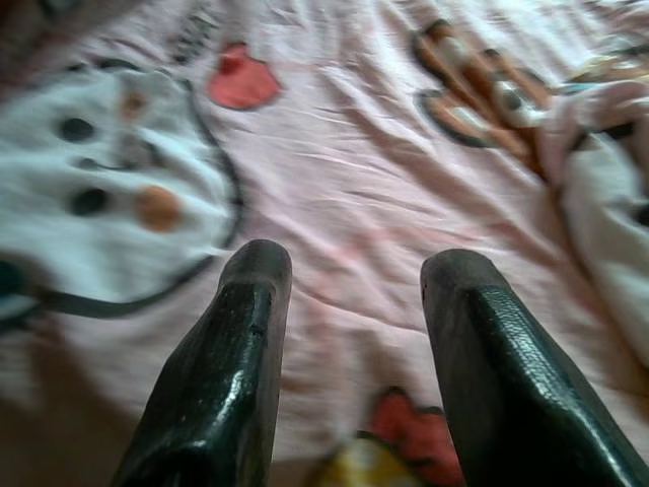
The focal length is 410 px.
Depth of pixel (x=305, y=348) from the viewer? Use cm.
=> 20.7 centimetres
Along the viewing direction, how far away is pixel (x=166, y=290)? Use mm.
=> 212 millimetres
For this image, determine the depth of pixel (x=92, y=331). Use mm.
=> 197 millimetres
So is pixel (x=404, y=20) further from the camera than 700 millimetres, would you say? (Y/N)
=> N
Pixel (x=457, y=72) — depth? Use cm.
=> 36.9 centimetres
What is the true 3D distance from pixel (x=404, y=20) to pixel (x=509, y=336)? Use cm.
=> 41.5 centimetres
